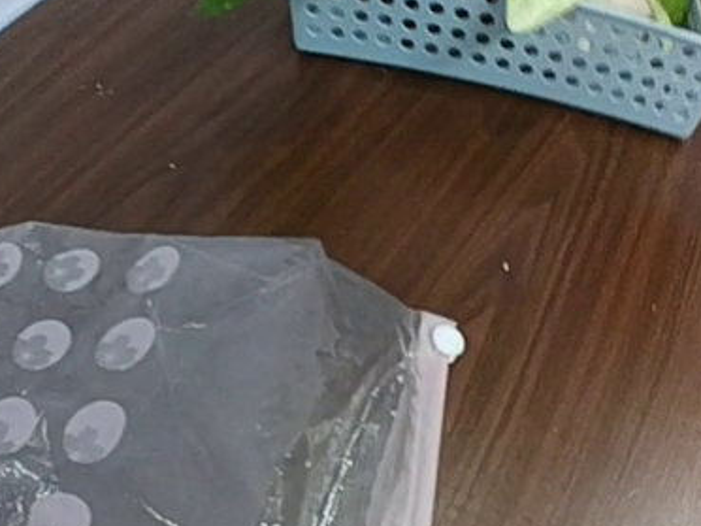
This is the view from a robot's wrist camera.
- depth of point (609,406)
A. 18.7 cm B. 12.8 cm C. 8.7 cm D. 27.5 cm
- D
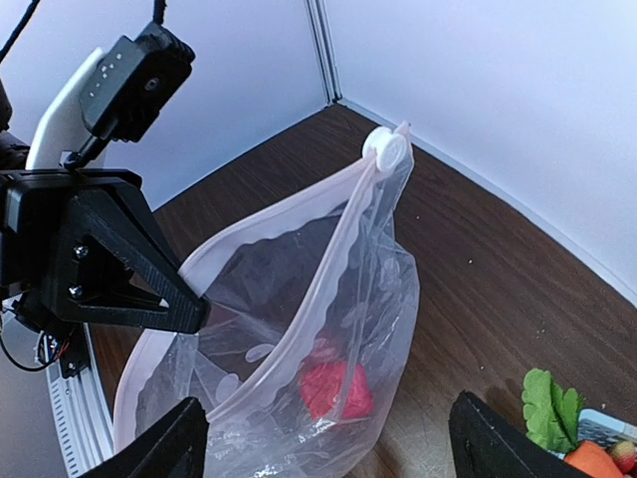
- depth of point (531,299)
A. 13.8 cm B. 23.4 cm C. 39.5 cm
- C
